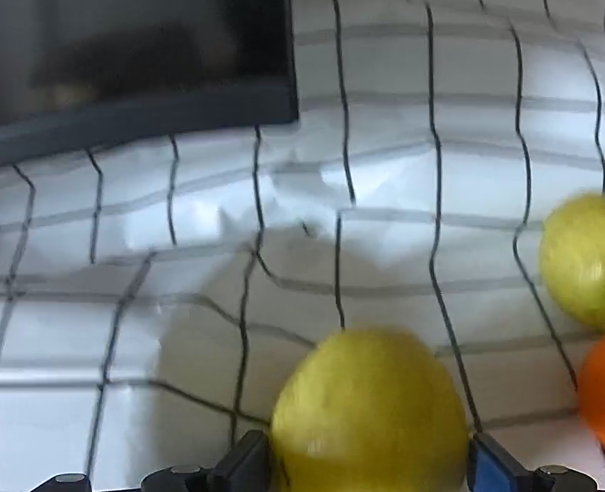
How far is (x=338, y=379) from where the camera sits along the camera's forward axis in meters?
0.12

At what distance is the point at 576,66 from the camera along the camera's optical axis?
0.25 meters

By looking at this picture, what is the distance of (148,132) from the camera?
18.5cm

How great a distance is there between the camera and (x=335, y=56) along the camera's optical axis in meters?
0.26

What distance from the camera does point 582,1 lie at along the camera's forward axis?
281mm

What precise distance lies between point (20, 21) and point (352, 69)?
0.17 meters

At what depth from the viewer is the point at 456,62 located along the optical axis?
259 mm

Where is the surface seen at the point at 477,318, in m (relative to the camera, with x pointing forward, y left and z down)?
(0.225, -0.078, 0.031)

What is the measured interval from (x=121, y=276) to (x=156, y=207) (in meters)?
0.08

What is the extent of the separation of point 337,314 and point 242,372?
0.214 feet

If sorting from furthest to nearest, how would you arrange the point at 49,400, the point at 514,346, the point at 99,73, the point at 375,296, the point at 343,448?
1. the point at 375,296
2. the point at 514,346
3. the point at 99,73
4. the point at 49,400
5. the point at 343,448

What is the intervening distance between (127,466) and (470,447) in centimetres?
9.5

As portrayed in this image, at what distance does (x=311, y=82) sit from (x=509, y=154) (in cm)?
10.8

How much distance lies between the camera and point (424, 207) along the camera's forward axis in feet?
0.82

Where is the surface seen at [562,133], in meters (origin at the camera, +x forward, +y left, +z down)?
(0.260, -0.138, -0.065)

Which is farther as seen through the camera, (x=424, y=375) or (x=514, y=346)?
(x=514, y=346)

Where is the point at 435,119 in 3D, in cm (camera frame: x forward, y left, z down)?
(26.9, -6.8, -6.8)

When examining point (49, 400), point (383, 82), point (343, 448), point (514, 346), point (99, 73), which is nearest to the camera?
point (343, 448)

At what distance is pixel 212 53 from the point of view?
0.561 ft

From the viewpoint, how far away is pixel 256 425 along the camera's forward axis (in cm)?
16.7

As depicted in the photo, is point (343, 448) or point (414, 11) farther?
point (414, 11)

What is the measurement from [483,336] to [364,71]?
0.482ft

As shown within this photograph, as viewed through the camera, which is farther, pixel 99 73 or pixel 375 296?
pixel 375 296
